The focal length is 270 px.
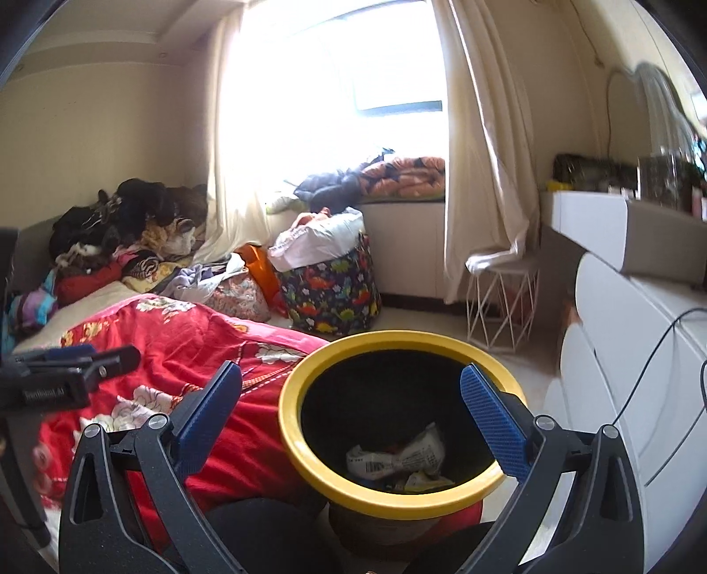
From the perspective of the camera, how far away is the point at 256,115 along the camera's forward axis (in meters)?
1.795

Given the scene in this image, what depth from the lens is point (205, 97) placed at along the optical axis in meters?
1.509

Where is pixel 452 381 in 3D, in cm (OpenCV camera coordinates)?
(14.2, 13.0, 34.8)

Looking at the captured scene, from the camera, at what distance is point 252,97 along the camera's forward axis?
1.666m

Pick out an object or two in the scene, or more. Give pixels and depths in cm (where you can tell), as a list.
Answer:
- white wire stool [499, 300]
- white dresser [619, 331]
- dinosaur-print bag [332, 287]: 128.6 cm

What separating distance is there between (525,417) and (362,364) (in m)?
0.310

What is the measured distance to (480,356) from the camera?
32.4 cm

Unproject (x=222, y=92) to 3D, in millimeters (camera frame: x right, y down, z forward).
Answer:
(-960, -1466, 1445)

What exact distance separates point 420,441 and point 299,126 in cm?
269.7

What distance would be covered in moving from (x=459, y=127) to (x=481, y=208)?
40.0 centimetres

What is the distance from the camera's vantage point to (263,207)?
177.8 centimetres

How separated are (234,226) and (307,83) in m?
1.655

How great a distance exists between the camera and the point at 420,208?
1.388 metres

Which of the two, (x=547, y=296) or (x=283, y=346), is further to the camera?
(x=547, y=296)

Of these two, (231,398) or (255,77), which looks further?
(255,77)

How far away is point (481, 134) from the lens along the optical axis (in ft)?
3.161

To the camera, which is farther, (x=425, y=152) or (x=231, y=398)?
(x=425, y=152)

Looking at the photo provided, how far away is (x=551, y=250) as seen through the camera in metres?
1.058
